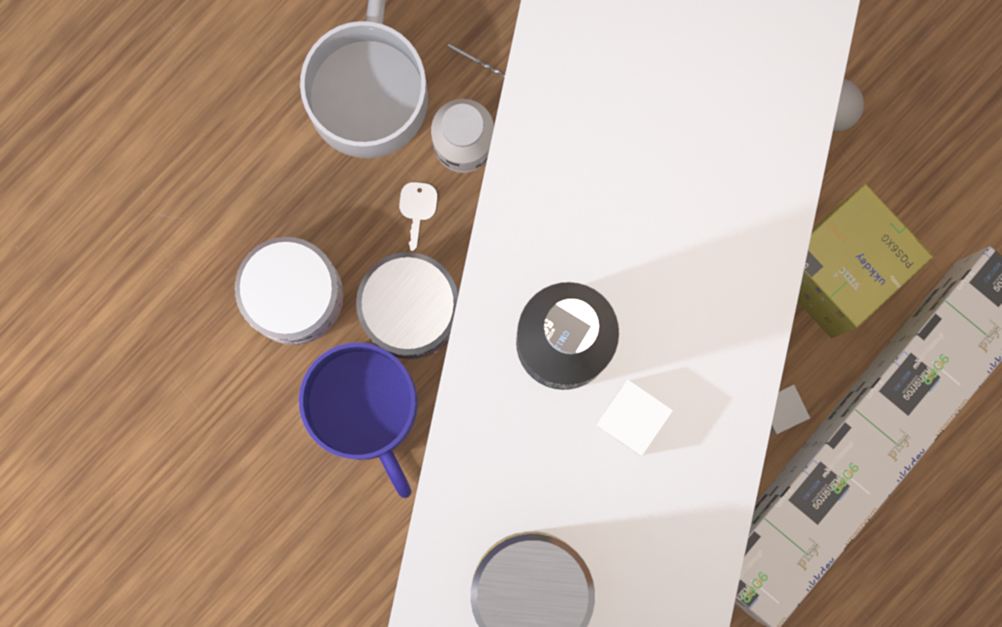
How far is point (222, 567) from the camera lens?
8.803 feet

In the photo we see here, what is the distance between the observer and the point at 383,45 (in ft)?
8.850

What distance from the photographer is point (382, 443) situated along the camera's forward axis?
2683 millimetres

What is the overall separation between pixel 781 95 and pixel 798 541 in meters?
0.391

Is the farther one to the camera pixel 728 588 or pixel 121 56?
pixel 121 56

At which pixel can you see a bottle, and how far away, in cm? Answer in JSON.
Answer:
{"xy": [463, 135], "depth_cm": 256.4}

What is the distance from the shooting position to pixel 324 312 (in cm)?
258.2

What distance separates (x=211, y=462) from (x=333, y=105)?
28.4cm

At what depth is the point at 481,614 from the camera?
2117 millimetres

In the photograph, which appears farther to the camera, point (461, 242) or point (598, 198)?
point (461, 242)

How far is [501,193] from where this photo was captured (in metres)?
2.239

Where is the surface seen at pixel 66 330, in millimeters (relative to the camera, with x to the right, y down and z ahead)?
(-326, 13, 2691)

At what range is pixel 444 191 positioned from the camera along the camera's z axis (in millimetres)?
2697

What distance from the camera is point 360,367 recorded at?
105.75 inches

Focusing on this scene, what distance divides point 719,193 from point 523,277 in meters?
0.134

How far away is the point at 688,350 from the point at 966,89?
55.6 cm

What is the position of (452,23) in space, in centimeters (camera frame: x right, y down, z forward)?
(-3.6, -21.8, 270.2)

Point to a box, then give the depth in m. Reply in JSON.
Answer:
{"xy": [857, 262], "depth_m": 2.502}
